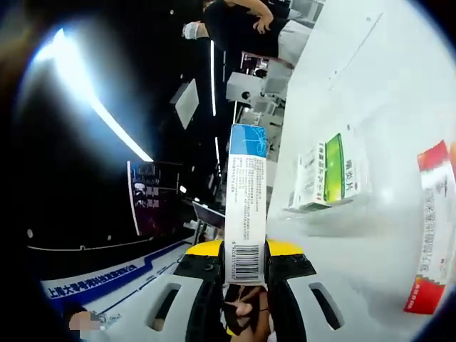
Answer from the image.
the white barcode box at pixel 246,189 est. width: 2.9 centimetres
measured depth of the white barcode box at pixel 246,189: 11.3 centimetres
